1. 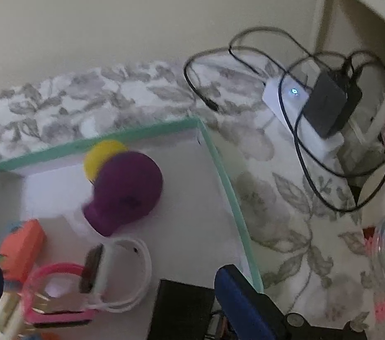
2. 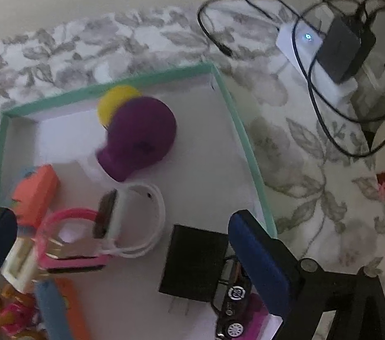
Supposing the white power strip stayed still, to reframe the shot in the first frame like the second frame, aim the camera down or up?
down
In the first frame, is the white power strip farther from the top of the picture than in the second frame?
yes
